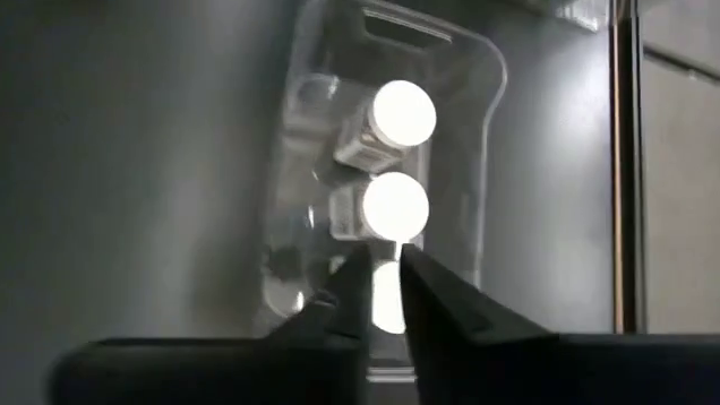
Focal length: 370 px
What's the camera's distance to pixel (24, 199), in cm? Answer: 27.3 cm.
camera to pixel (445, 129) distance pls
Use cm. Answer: I'd estimate 36.8 cm.
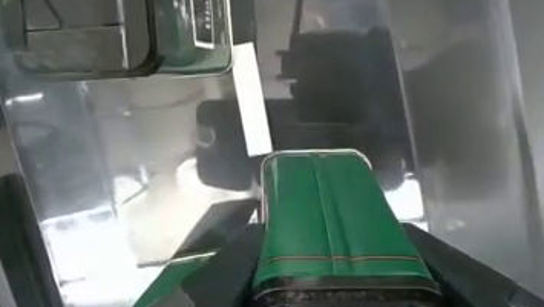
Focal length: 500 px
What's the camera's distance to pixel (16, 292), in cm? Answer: 19.5 cm.
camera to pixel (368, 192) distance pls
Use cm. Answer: I'd estimate 10.5 cm.
